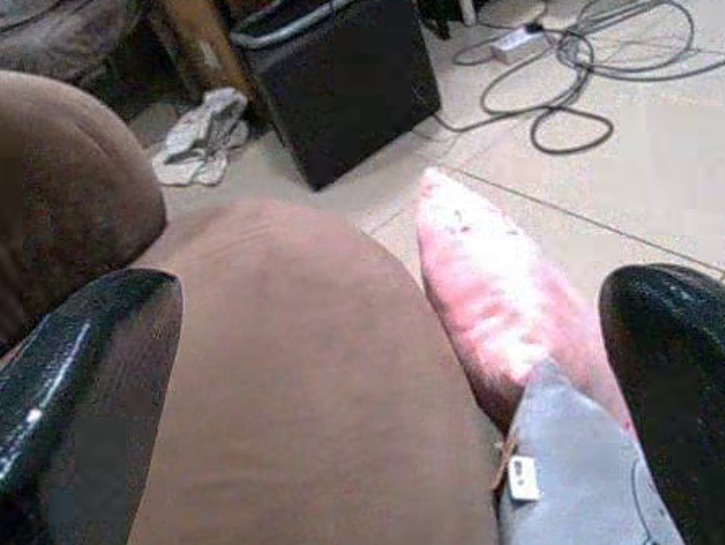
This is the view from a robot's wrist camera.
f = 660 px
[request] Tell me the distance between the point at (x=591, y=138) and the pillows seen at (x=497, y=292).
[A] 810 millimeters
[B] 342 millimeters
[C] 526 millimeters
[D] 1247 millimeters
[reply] A
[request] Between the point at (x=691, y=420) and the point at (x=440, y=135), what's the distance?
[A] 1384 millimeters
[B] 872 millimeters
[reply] A
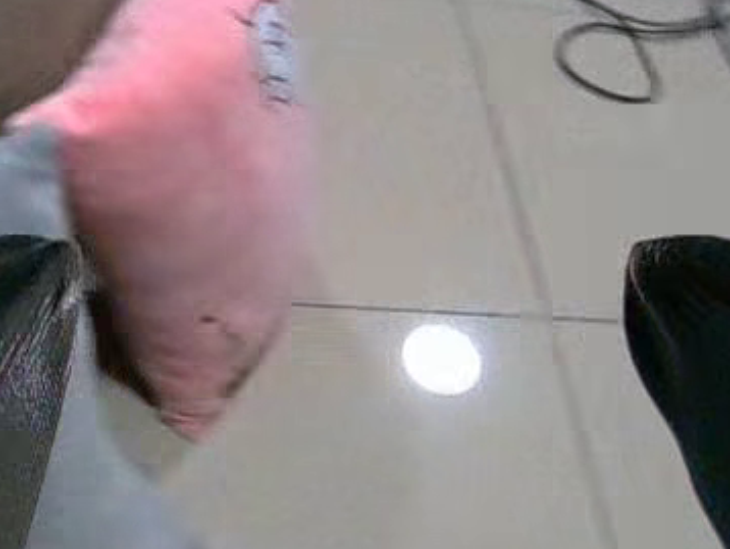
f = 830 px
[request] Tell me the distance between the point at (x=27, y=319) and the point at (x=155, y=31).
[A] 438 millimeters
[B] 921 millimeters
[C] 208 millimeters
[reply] A
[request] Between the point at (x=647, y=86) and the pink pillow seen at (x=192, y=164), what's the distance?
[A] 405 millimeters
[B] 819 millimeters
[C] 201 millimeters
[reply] B
